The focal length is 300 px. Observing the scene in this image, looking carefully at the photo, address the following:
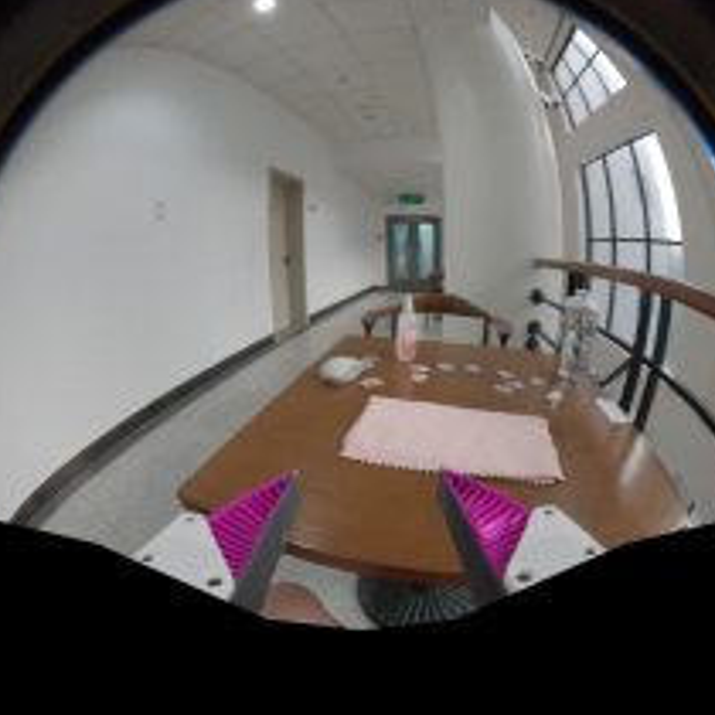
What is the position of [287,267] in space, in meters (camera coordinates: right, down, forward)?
(-0.972, -1.256, 3.942)

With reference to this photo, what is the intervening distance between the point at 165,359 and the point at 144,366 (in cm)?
21.0

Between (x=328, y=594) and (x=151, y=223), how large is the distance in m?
2.30

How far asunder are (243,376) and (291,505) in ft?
8.64

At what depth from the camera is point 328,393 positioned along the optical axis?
21.47 inches

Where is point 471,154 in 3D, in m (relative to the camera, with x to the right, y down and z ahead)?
(0.703, -1.263, 1.428)

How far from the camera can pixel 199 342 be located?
7.332 feet

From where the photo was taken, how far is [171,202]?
165.7 centimetres

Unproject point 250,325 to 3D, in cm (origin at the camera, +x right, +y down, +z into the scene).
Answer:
(-111.2, -33.7, 294.4)

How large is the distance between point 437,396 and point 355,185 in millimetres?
6495

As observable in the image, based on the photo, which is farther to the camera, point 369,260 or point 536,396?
point 369,260

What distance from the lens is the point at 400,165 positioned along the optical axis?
454.0 centimetres

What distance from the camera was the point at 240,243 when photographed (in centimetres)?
260.2

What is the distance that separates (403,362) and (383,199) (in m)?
7.61

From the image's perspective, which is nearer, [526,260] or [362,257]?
[526,260]

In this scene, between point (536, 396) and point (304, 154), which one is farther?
point (304, 154)

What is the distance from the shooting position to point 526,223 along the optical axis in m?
1.38

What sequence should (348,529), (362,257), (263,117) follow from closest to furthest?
(348,529) < (263,117) < (362,257)

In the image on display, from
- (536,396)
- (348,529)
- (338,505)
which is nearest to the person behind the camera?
(348,529)

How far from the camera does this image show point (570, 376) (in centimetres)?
54.6

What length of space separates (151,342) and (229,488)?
1939 mm

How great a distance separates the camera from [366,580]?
77.7 centimetres

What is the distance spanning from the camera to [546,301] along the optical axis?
133.7 centimetres
